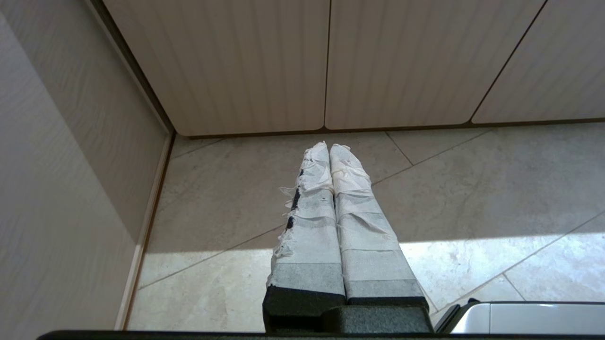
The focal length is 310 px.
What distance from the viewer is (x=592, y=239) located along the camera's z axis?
2.439ft

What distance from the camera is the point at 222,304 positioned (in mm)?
680

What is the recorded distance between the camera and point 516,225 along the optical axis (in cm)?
77.1

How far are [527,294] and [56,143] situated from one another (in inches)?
38.42

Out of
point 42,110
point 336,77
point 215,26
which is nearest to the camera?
point 42,110

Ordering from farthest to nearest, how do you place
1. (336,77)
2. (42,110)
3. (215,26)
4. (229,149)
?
1. (229,149)
2. (336,77)
3. (215,26)
4. (42,110)

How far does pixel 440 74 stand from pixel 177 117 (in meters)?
0.679

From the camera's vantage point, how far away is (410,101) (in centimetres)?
80.7

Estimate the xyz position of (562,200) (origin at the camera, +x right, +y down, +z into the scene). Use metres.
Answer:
(0.690, 0.073, 0.803)

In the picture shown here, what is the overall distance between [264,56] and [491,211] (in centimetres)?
69.0

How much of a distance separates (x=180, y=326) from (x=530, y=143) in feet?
3.505

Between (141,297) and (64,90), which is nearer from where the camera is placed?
(64,90)

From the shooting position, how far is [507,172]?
2.809 ft

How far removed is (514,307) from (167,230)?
735 mm

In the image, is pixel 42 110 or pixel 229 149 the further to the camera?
pixel 229 149

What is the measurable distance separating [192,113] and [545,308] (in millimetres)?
825

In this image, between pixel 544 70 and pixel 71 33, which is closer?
pixel 71 33

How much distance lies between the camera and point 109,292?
2.023ft

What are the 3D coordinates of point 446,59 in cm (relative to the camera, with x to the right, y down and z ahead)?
(32.9, -26.1, 69.6)

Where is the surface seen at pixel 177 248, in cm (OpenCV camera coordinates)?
(-30.8, 18.5, 75.1)

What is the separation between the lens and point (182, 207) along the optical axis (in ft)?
2.669

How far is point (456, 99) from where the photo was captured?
2.661 feet

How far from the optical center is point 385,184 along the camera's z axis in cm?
84.7
